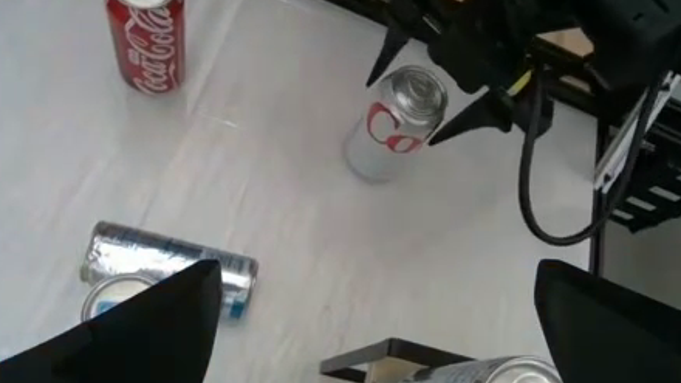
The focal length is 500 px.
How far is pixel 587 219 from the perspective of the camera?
1.949ft

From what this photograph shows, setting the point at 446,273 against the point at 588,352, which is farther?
the point at 446,273

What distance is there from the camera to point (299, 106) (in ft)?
1.778

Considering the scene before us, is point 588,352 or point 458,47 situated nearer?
point 588,352

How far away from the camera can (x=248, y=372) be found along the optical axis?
0.424 m

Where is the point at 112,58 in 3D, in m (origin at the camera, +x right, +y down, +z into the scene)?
(-0.233, -0.136, 0.502)

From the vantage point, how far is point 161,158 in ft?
1.561

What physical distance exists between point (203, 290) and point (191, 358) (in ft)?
0.040

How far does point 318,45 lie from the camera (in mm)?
580

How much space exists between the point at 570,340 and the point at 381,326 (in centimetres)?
39.3

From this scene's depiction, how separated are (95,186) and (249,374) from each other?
21.8cm

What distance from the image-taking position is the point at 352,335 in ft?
1.515

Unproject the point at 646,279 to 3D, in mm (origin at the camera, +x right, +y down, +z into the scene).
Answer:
(992, 287, 1639)

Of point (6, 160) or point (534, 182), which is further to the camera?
point (534, 182)

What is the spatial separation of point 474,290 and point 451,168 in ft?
0.452

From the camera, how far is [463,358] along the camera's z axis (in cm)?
29.6

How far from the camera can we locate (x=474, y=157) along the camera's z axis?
58.1 cm
